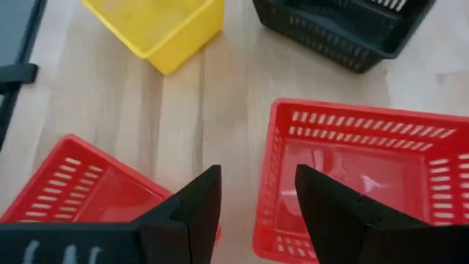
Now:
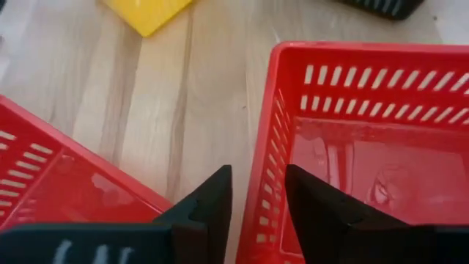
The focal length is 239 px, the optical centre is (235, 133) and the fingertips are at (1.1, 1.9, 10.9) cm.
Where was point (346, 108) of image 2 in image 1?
[321, 135]
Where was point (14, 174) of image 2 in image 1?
[78, 189]
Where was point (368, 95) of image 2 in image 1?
[335, 129]
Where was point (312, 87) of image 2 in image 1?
[297, 122]
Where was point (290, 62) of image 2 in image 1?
[283, 110]
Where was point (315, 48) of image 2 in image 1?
[300, 104]
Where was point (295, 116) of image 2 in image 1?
[286, 138]
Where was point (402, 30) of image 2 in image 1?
[362, 79]
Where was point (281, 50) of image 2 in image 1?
[277, 104]
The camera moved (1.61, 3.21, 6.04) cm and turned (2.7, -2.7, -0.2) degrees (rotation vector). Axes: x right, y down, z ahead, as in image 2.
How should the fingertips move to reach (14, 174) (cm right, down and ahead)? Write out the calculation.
Same point in image 1: (78, 189)
Lens distortion: small
Corrected for the turn = (78, 189) rotated by (-2.7, 2.7, 0.2) degrees = (92, 199)
Shift in x = 92 - 14 = 78 px
Pixels from centre = 92 - 235 = -143 px
Depth = (focal length * move right - pixels from centre * move ahead) / shift = (239 * 1.61 - (-143) * 6.04) / 78 = (384.79 - (-863.72)) / 78 = 1248.51 / 78 = 16.0 cm
Right of the camera ~ -15.0 cm
Down from the camera ~ 2.8 cm
Offset = (right, down, depth) - fingertips = (-15.0, 2.8, 16.0) - (1.1, 1.9, 10.9) = (-16.1, 0.9, 5.1) cm
Between the fingers? no
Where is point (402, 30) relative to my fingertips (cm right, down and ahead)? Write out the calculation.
Same point in image 1: (362, 79)
Lens distortion: small
Corrected for the turn = (362, 79) rotated by (-2.7, 2.7, 0.2) degrees = (376, 90)
Shift in y = 90 - 30 = 60 px
Pixels from centre = 90 - 133 = -43 px
Depth = (focal length * move down - pixels from centre * move ahead) / shift = (239 * 3.21 - (-43) * 6.04) / 60 = (767.19 - (-259.72)) / 60 = 1026.91 / 60 = 17.1 cm
Right of the camera ~ 12.1 cm
Down from the camera ~ -7.5 cm
Offset = (right, down, depth) - fingertips = (12.1, -7.5, 17.1) - (1.1, 1.9, 10.9) = (11.0, -9.4, 6.2) cm
Between the fingers? no
